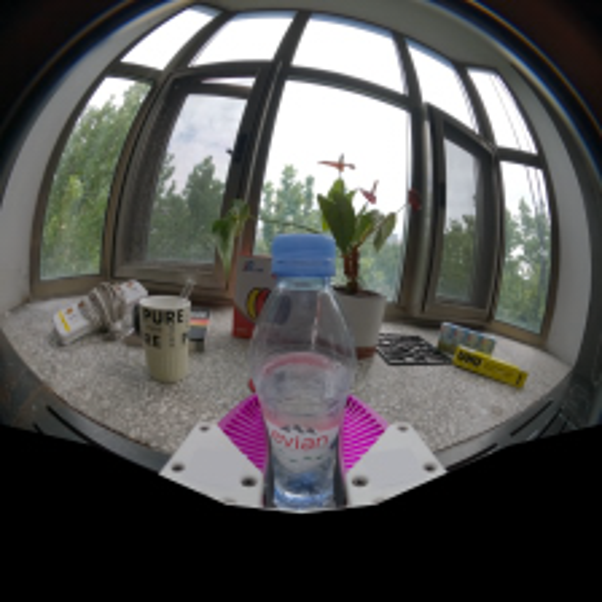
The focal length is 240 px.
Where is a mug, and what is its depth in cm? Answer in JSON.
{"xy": [165, 321], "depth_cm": 30.4}
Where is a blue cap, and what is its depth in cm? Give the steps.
Location: (291, 253)
Endpoints: (303, 235), (303, 275)
Size in pixels = 275 - 235 = 40 px
Physical size ~ 1.7 cm
Depth = focal length * physical size / size in pixels = 240 * 1.7 / 40 = 10.2 cm
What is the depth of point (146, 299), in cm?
32.9
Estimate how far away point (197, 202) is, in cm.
80.4
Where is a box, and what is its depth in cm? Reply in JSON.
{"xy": [253, 280], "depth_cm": 56.2}
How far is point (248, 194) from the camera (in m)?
0.77
